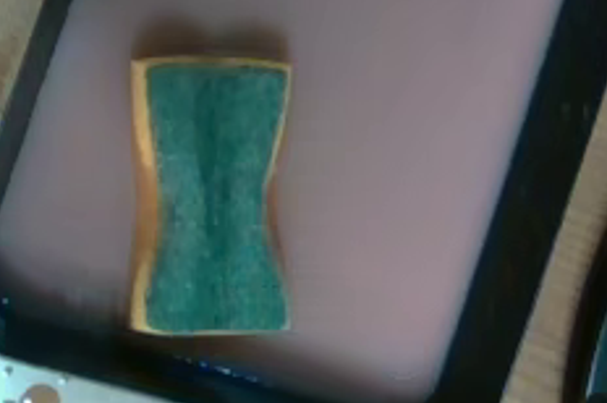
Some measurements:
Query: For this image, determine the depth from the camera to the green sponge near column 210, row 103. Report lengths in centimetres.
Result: 27.9 centimetres.
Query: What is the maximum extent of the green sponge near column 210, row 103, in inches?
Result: 3.5 inches.
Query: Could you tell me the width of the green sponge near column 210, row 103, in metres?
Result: 0.043 metres.
